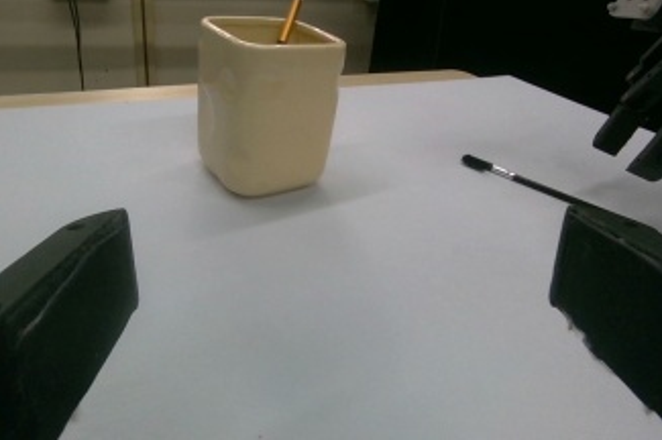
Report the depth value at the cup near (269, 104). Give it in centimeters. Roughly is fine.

It's about 28 cm away.

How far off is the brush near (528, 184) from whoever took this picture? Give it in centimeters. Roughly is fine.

39 cm.

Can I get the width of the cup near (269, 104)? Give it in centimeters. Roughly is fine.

It's about 10 cm across.

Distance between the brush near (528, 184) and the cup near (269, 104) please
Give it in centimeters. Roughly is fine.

The distance is about 25 cm.

